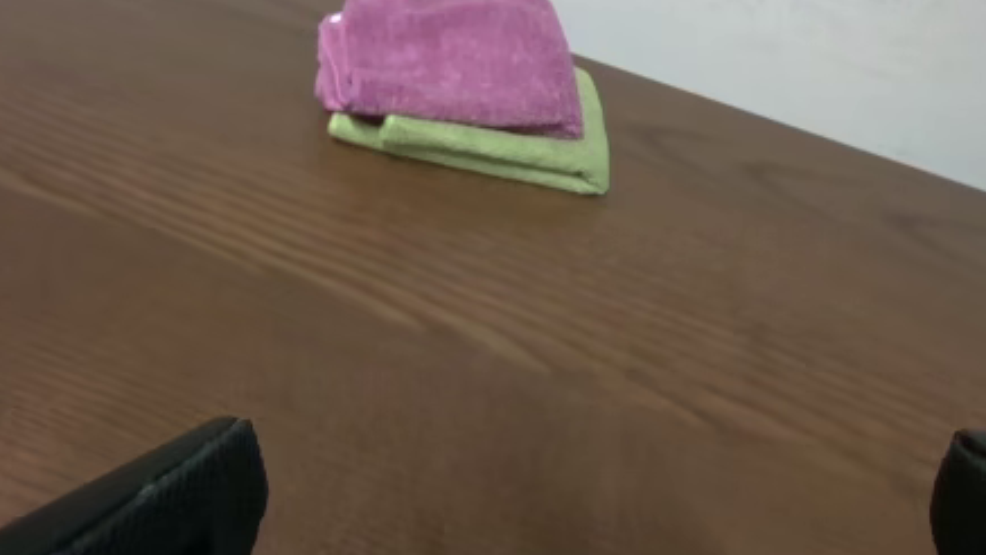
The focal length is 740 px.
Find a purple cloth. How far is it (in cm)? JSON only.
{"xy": [432, 55], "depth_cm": 44.0}
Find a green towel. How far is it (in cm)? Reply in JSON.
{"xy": [556, 163], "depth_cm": 44.1}
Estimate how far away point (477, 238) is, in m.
0.39
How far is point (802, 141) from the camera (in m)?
0.60
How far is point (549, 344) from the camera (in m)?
0.34
